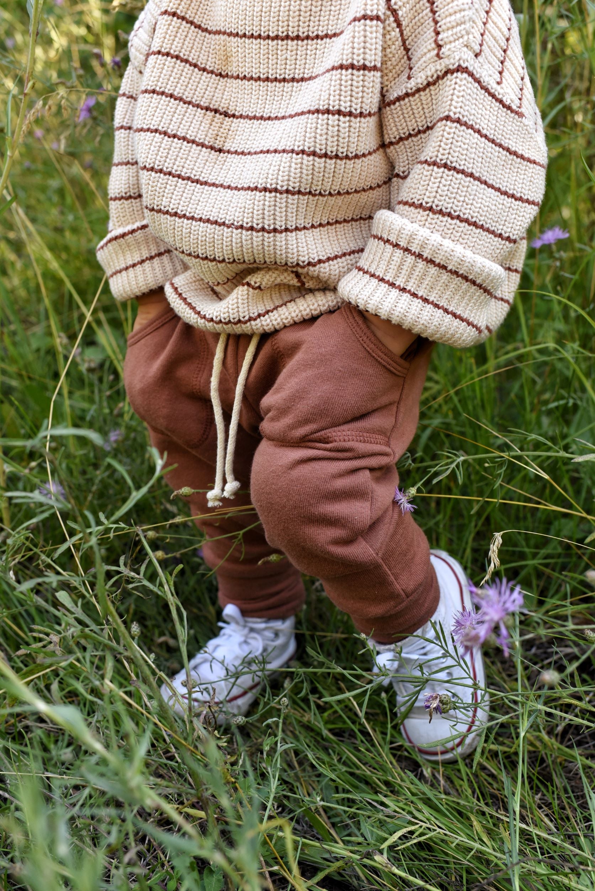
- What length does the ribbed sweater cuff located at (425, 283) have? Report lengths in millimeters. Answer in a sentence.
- The span of the ribbed sweater cuff located at (425, 283) along its longest direction is 92 mm.
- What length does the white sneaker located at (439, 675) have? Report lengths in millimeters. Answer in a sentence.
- The span of the white sneaker located at (439, 675) along its longest direction is 147 mm.
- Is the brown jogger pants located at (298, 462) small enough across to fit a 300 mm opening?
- Yes
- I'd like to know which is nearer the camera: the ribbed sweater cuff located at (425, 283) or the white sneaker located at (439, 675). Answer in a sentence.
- In this photo, of the ribbed sweater cuff located at (425, 283) and the white sneaker located at (439, 675), the one closer to the camera is the ribbed sweater cuff.
